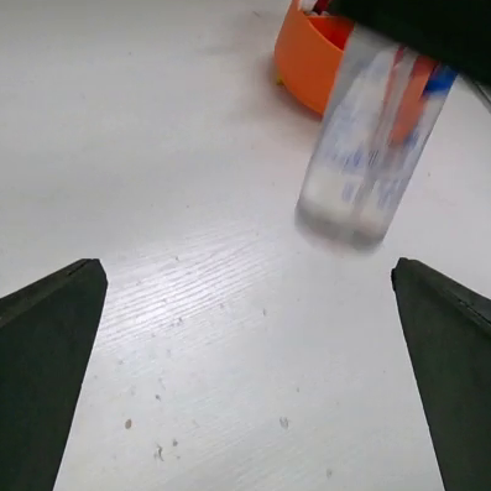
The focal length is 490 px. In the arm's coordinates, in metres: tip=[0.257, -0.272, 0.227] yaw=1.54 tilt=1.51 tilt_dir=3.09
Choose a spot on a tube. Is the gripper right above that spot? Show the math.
Tube: at (370, 153)
Going straight down, the gripper lands at: (153, 419)
Error right in the picture ~ 0.021 m
Error up in the picture ~ 0.018 m
Picture right, in the arm's axes = (cos(yaw), sin(yaw)) = (cos(1.54), sin(1.54)) = (0.031, 1.000)
Picture up, in the arm's axes = (-sin(yaw), cos(yaw)) = (-1.000, 0.031)
Move = error right * picture right + error up * picture up = 0.021 * (0.031, 1.000) + 0.018 * (-1.000, 0.031) = (-0.017, 0.022) m
Target = tip + move = (0.257, -0.272) + (-0.017, 0.022) = (0.240, -0.250) m
Length of the move = sqrt((-0.017)**2 + 0.022**2) = 0.028 m
Lined up (within 0.02 m)? 0.028 >= 0.02, so no
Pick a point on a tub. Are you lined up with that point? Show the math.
Tub: at (308, 55)
Going straight down, the gripper lands at: (153, 419)
Error right in the picture ~ 0.094 m
Error up in the picture ~ 0.321 m
Picture right, in the arm's axes = (cos(yaw), sin(yaw)) = (cos(1.54), sin(1.54)) = (0.031, 1.000)
Picture up, in the arm's axes = (-sin(yaw), cos(yaw)) = (-1.000, 0.031)
Move = error right * picture right + error up * picture up = 0.094 * (0.031, 1.000) + 0.321 * (-1.000, 0.031) = (-0.318, 0.104) m
Target = tip + move = (0.257, -0.272) + (-0.318, 0.104) = (-0.061, -0.168) m
Length of the move = sqrt((-0.318)**2 + 0.104**2) = 0.335 m
Lined up (within 0.02 m)? 0.335 >= 0.02, so no
